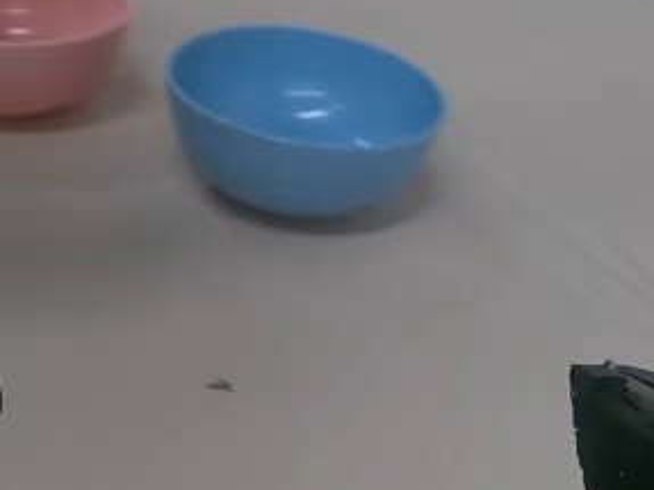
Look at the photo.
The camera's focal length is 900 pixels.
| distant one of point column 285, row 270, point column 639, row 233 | Point column 639, row 233. |
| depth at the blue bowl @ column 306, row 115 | 45.7 centimeters. |
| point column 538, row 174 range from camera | 49.1 centimeters. |
